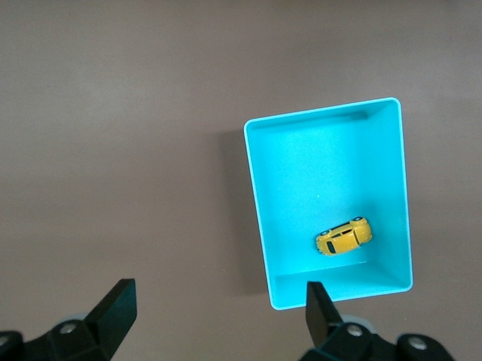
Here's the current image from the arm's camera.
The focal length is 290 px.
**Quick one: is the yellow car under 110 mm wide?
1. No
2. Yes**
2. Yes

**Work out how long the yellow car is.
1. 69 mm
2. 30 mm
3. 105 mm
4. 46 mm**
3. 105 mm

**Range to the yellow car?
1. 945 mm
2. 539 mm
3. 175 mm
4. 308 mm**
2. 539 mm

